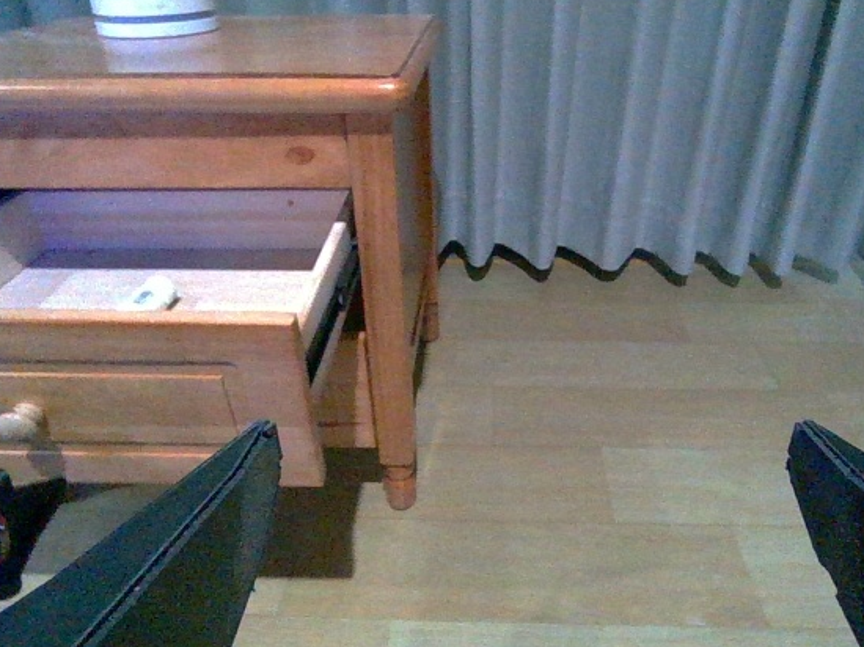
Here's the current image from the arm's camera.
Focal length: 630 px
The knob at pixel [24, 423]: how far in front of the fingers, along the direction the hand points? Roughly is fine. Measured along the approach axis, the fingertips are short of the knob at pixel [24, 423] by 22 centimetres.
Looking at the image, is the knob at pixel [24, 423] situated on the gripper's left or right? Relative to the gripper, the knob at pixel [24, 423] is on the left.
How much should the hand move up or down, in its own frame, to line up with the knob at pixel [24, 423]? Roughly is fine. The up/down offset of the knob at pixel [24, 423] from the tool axis, in the tool frame, is 19 centimetres down.
